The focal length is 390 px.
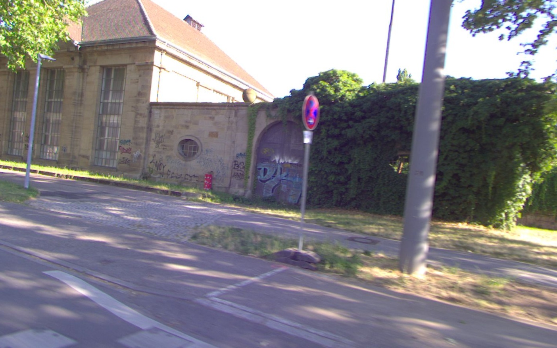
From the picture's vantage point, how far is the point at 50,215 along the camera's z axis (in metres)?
9.75

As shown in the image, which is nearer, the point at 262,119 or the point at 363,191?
the point at 363,191

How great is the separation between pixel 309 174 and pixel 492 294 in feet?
40.2

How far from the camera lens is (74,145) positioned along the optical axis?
2522cm

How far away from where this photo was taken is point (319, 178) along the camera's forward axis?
17.9m

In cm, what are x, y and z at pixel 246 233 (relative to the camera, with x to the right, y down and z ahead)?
(-70, 126, 853)

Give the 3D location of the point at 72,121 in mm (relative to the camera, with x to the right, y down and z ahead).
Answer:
(-13698, -3374, 25225)

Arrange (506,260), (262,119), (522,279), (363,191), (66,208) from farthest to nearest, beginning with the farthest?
(262,119) > (363,191) > (66,208) > (506,260) > (522,279)

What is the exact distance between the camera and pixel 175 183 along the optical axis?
849 inches

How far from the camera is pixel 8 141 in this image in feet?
95.2

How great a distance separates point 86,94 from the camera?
2506 cm

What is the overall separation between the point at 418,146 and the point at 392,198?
9802 mm

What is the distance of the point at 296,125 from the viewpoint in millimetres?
18711

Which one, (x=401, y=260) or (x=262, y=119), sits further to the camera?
(x=262, y=119)

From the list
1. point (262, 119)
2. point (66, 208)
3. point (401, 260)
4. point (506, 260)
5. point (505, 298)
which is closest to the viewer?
point (505, 298)

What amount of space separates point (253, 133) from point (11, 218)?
1221 centimetres

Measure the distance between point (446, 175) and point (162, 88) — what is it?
16525mm

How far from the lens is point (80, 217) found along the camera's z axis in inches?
393

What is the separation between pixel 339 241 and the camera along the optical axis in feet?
32.4

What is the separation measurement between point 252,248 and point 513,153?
1083cm

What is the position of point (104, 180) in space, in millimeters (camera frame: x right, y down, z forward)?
(-8946, 305, 19648)

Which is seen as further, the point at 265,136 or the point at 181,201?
the point at 265,136

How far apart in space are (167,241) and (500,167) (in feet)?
40.5
